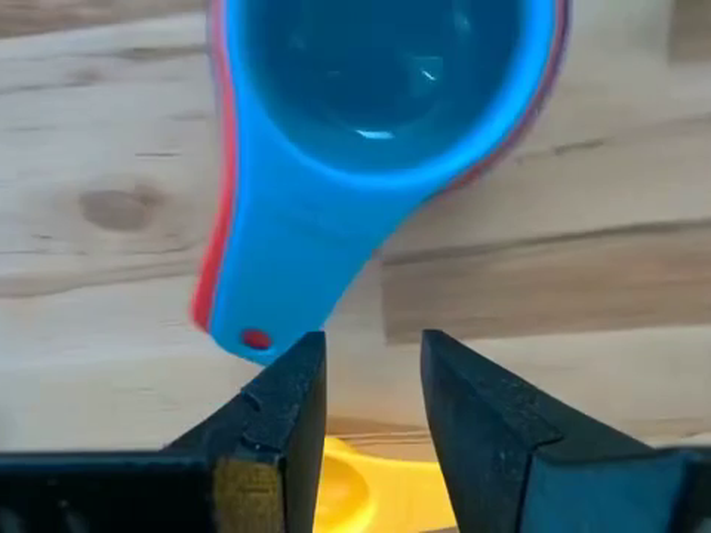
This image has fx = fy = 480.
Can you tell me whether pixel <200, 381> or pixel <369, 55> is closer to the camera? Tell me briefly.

Pixel <369, 55> is nearer the lens.

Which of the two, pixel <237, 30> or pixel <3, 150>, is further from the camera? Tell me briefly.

Pixel <3, 150>.

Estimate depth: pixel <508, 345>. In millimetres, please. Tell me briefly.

About 205mm from the camera.

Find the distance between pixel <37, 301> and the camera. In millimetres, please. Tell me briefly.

It's about 200mm away.

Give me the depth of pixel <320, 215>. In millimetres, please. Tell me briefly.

120mm or so.

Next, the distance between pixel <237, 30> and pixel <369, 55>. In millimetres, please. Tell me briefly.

It comes to 68mm.

